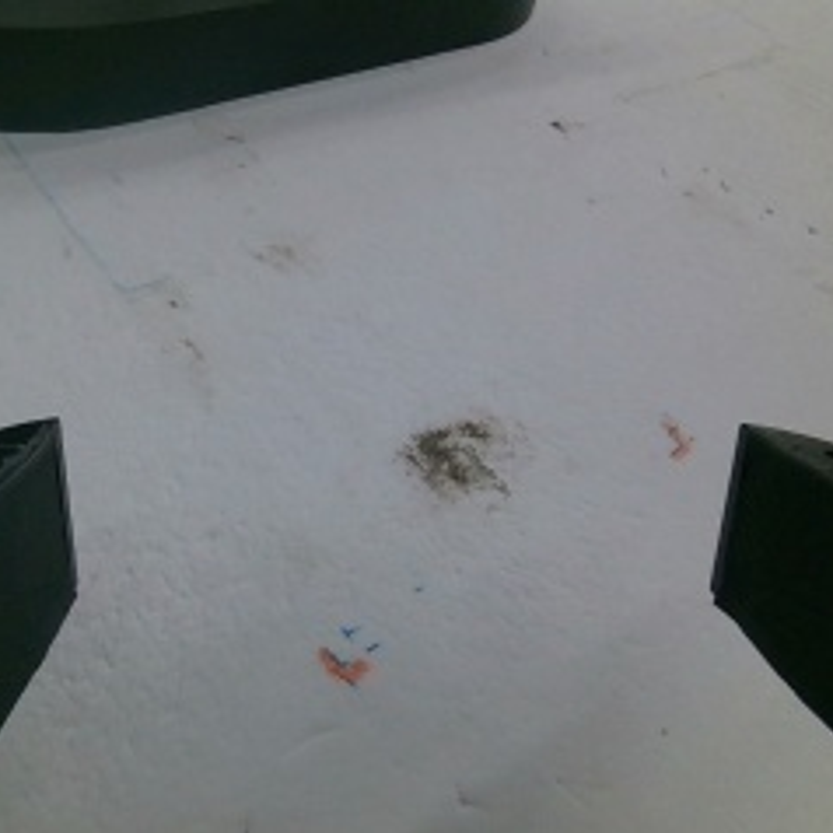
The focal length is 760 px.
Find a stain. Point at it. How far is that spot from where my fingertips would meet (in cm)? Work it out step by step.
Where the fingertips would meet: pixel (383, 470), depth ≈ 11.4 cm
Stain: pixel (449, 449), depth ≈ 16.9 cm
Forward = object depth - fingertip depth = 16.9 - 11.4 = 5.5 cm
Right of the fingertips ≈ 1.9 cm
Down from the fingertips ≈ -0.1 cm
Total distance = √(forward² + right² + down²) = √(5.5² + 1.9² + (-0.1)²) = 5.8 cm
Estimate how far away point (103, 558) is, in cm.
14.2
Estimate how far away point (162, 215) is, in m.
0.207
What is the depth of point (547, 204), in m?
0.234
